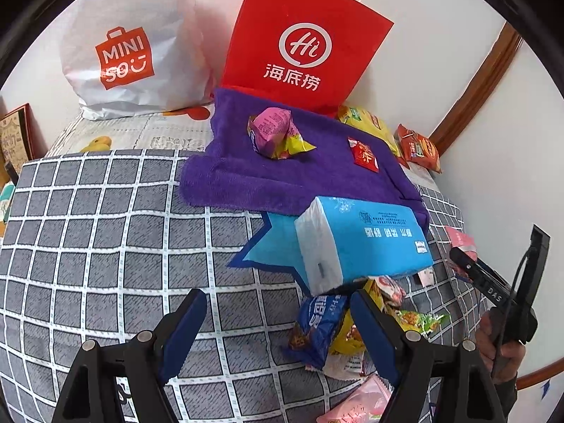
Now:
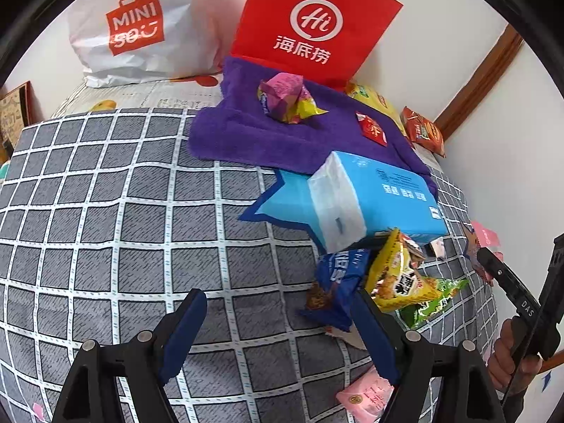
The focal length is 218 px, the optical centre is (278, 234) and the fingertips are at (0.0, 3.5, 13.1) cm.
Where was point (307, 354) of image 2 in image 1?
[289, 385]
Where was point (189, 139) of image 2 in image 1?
[180, 186]
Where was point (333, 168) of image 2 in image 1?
[316, 214]
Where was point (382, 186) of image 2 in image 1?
[363, 230]
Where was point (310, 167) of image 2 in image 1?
[297, 209]
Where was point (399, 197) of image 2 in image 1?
[381, 238]
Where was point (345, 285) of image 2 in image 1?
[321, 329]
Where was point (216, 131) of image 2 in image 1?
[205, 180]
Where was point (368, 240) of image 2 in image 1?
[346, 287]
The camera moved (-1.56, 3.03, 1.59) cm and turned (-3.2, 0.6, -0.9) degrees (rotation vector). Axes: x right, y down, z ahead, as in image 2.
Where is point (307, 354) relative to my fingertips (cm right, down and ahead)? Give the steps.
Same point in image 1: (289, 385)
Lens distortion: significant, but it mostly cancels in the depth
Without the rotation = (289, 385) rotated by (3.2, -0.6, 0.9) degrees = (284, 368)
Disparity in x = 284 - 307 = -23 px
Pixels from centre = 284 - 278 = 6 px
Depth = (focal length * move right - pixels from centre * move ahead) / disparity = (218 * (-1.56) - 6 * 1.59) / (-23) = (-340.08 - 9.54) / (-23) = -349.62 / (-23) = 15.2 cm
Right of the camera: about 2.3 cm
Down from the camera: about 9.4 cm
Offset = (right, down, depth) - fingertips = (2.3, 9.4, 15.2) - (0.0, 3.5, 13.1) = (2.3, 5.9, 2.1) cm
If I closed now, would that point be between the fingertips? no
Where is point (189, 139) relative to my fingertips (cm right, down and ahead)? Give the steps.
Same point in image 1: (180, 186)
Lens distortion: too large to triangulate
Depth by eye: about 18.1 cm
Right of the camera: about -8.5 cm
Down from the camera: about -9.0 cm
Offset = (right, down, depth) - fingertips = (-8.5, -9.0, 18.1) - (0.0, 3.5, 13.1) = (-8.5, -12.5, 5.0) cm
If I closed now, would that point be between the fingertips? no
